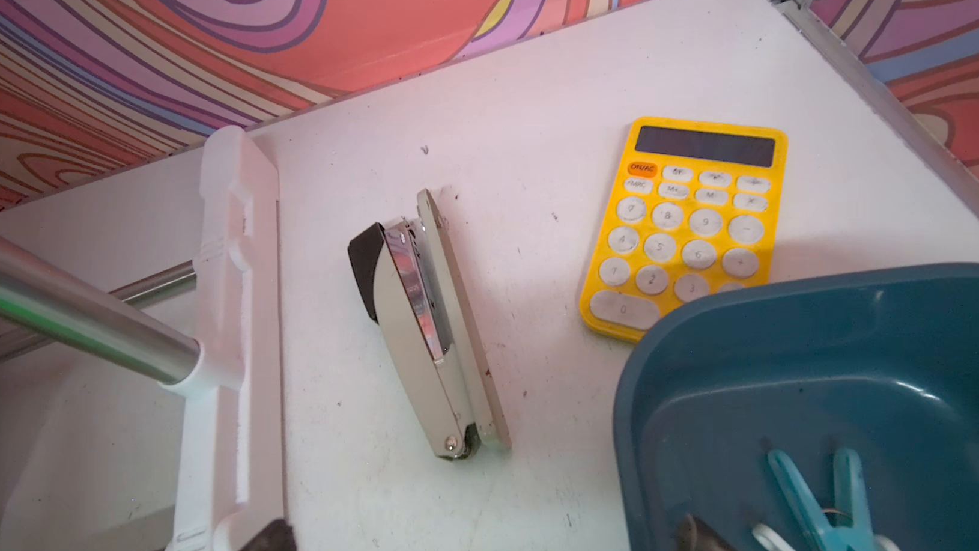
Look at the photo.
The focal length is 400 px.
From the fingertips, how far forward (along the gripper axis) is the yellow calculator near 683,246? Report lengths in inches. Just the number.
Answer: 5.9
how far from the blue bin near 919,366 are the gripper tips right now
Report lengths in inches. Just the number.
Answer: 8.0
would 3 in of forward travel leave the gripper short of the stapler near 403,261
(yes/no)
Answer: Yes.
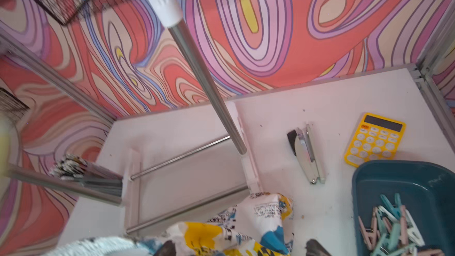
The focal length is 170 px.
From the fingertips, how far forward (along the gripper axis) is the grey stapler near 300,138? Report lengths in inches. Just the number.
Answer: 14.7
